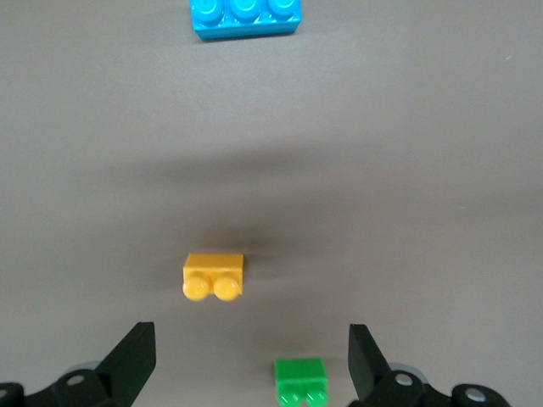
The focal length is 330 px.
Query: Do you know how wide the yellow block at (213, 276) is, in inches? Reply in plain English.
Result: The breadth of the yellow block at (213, 276) is about 2.5 in.
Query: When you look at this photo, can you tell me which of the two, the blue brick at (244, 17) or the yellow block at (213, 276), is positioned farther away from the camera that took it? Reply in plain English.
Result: Checking the blue brick at (244, 17) against the yellow block at (213, 276), the farther from the camera turns out to be the yellow block.
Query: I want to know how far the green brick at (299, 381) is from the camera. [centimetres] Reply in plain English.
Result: In camera coordinates, the green brick at (299, 381) has a depth of 40.2 cm.
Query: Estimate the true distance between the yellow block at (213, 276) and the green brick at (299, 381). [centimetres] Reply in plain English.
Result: The direct distance between the yellow block at (213, 276) and the green brick at (299, 381) works out to 17.8 cm.
